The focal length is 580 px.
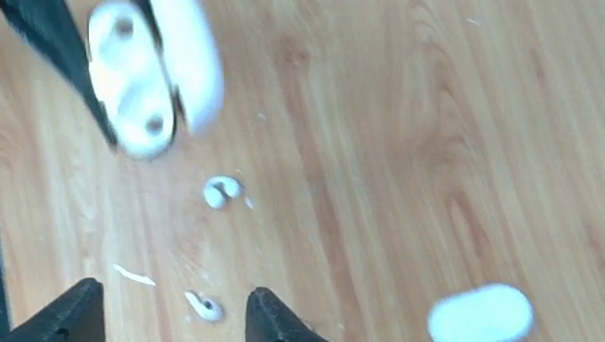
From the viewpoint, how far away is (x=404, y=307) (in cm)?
43.1

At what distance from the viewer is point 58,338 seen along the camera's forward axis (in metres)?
0.096

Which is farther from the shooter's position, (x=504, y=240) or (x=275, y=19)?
(x=275, y=19)

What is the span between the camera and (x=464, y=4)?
0.486m

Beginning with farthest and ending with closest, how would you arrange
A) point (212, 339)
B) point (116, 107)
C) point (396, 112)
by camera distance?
point (396, 112) → point (212, 339) → point (116, 107)

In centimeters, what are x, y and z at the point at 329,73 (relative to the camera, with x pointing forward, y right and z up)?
(47.5, 1.9, 7.6)

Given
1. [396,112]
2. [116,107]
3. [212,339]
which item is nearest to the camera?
[116,107]

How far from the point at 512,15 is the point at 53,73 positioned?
0.370m

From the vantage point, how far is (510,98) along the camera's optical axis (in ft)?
1.534

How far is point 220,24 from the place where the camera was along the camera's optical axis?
1.597 ft

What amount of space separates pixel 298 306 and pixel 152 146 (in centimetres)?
27.7

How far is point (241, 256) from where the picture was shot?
0.441m

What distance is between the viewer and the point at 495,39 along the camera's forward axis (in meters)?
0.479

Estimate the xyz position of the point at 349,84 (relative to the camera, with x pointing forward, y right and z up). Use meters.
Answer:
(0.472, 0.034, 0.067)

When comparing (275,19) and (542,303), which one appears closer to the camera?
(542,303)

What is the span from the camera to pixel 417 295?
433mm

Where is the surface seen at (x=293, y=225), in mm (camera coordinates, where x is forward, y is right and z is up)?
(446, -8, -42)

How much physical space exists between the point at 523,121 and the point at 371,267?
154mm

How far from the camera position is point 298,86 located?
1.549 ft

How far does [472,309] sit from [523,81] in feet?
0.578

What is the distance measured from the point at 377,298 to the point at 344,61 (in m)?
0.186

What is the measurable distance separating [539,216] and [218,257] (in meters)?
0.233

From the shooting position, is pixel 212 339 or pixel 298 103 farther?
pixel 298 103
